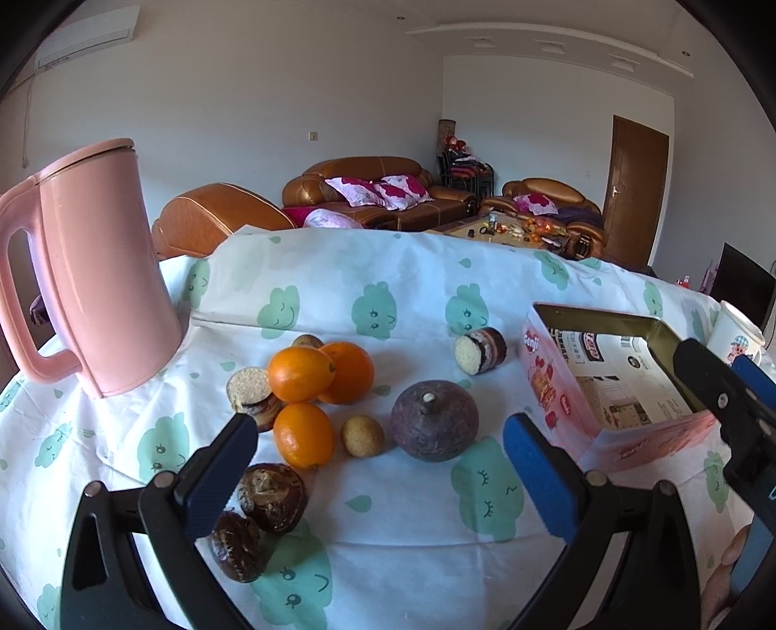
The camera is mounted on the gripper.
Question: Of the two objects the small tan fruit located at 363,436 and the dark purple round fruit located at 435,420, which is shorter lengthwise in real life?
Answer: The small tan fruit.

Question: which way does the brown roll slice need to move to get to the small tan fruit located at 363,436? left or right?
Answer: Left.

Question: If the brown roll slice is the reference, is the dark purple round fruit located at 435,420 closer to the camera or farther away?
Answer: Closer.

